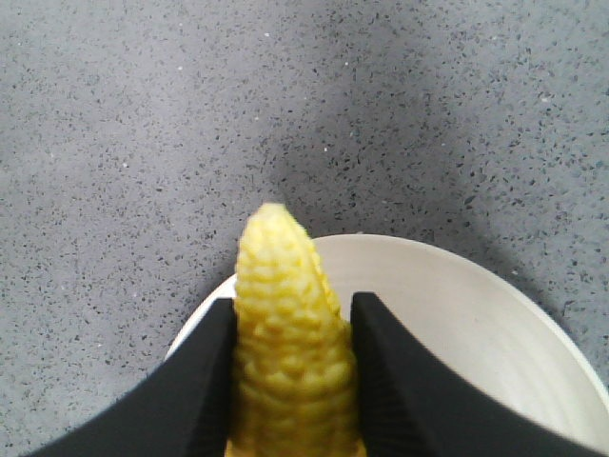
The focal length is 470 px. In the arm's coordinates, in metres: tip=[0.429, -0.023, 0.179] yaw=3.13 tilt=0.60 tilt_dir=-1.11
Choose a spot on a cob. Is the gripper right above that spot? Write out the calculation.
Cob: pixel (295, 380)
Going straight down, the gripper lands at: (356, 303)
Offset right in the picture ≈ 0.007 m (as if seen from straight overhead; perspective puts the point's pixel left of the landing spot)
Offset up in the picture ≈ -0.008 m
Picture right, in the arm's axes = (cos(yaw), sin(yaw)) = (cos(3.13), sin(3.13)) = (-1.000, 0.012)
Picture up, in the arm's axes = (-sin(yaw), cos(yaw)) = (-0.012, -1.000)
Move = offset right × picture right + offset up × picture up = 0.007 × (-1.000, 0.012) + (-0.008) × (-0.012, -1.000) = (-0.007, 0.008) m
New position = tip + move = (0.429, -0.023) + (-0.007, 0.008) = (0.422, -0.015) m
Length of the move = √((-0.007)² + 0.008²) = 0.011 m
Lined up (within 0.02 m)? 0.011 < 0.02, so yes
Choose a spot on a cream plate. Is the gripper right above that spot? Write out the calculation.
Cream plate: pixel (474, 321)
Going straight down, the gripper lands at: (356, 303)
Offset right in the picture ≈ 0.051 m
Offset up in the picture ≈ -0.004 m
Picture right, in the arm's axes = (cos(yaw), sin(yaw)) = (cos(3.13), sin(3.13)) = (-1.000, 0.012)
Picture up, in the arm's axes = (-sin(yaw), cos(yaw)) = (-0.012, -1.000)
Move = offset right × picture right + offset up × picture up = 0.051 × (-1.000, 0.012) + (-0.004) × (-0.012, -1.000) = (-0.051, 0.005) m
New position = tip + move = (0.429, -0.023) + (-0.051, 0.005) = (0.378, -0.018) m
Length of the move = √((-0.051)² + 0.005²) = 0.051 m
Lined up (within 0.02 m)? 0.051 ≥ 0.02, so no
